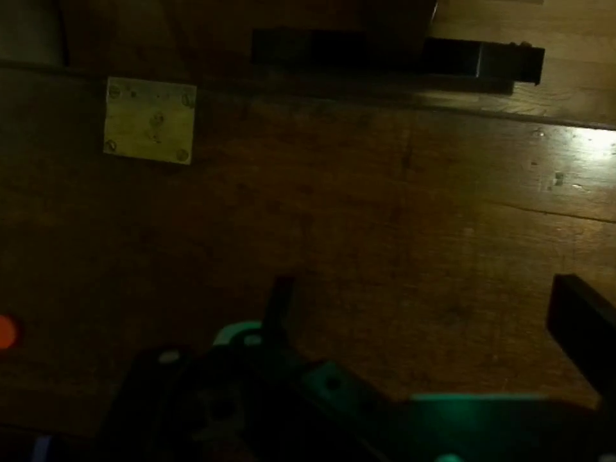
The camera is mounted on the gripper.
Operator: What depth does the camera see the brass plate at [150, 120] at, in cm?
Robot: About 41.5 centimeters.
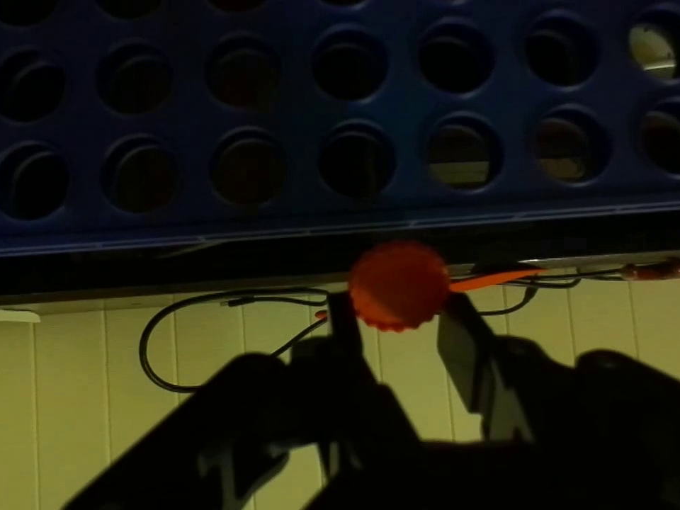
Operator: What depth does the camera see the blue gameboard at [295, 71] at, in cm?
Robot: About 17.1 centimeters.
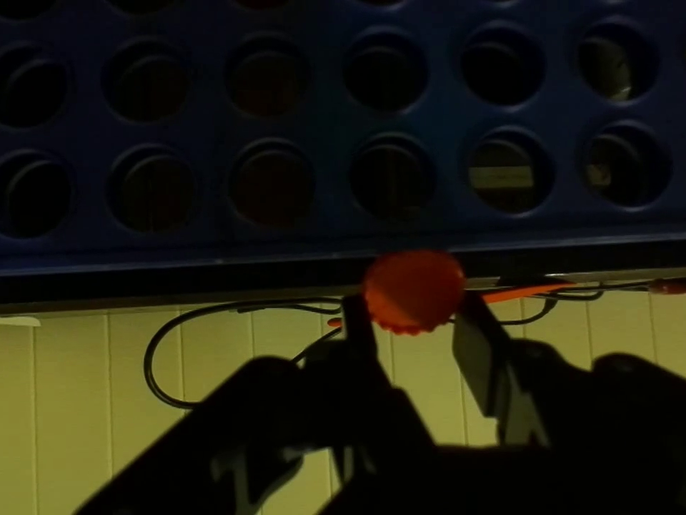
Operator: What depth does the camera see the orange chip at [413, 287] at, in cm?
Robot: About 16.0 centimeters.
